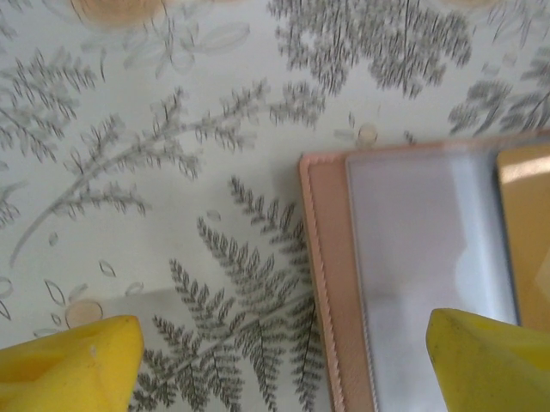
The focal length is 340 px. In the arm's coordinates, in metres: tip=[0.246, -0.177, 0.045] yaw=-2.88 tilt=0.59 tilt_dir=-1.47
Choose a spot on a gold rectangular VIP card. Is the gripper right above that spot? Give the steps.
Gold rectangular VIP card: pixel (524, 166)
Going straight down, the gripper lands at: (274, 309)
Offset right in the image: about 0.096 m
Offset up in the image: about 0.053 m
Image right, in the arm's axes = (cos(yaw), sin(yaw)) = (cos(-2.88), sin(-2.88)) = (-0.966, -0.259)
Image up, in the arm's axes = (-sin(yaw), cos(yaw)) = (0.259, -0.966)
Move = offset right * image right + offset up * image up = 0.096 * (-0.966, -0.259) + 0.053 * (0.259, -0.966) = (-0.079, -0.076) m
Target = tip + move = (0.246, -0.177) + (-0.079, -0.076) = (0.167, -0.253) m
Distance to move = sqrt((-0.079)^2 + (-0.076)^2) = 0.110 m
Lined up (within 0.02 m)? 0.110 >= 0.02, so no
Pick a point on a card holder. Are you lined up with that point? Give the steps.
Card holder: pixel (406, 225)
Going straight down, the gripper lands at: (274, 309)
Offset right in the image: about 0.050 m
Offset up in the image: about 0.031 m
Image right, in the arm's axes = (cos(yaw), sin(yaw)) = (cos(-2.88), sin(-2.88)) = (-0.966, -0.259)
Image up, in the arm's axes = (-sin(yaw), cos(yaw)) = (0.259, -0.966)
Move = offset right * image right + offset up * image up = 0.050 * (-0.966, -0.259) + 0.031 * (0.259, -0.966) = (-0.040, -0.043) m
Target = tip + move = (0.246, -0.177) + (-0.040, -0.043) = (0.206, -0.220) m
Distance to move = sqrt((-0.040)^2 + (-0.043)^2) = 0.059 m
Lined up (within 0.02 m)? 0.059 >= 0.02, so no
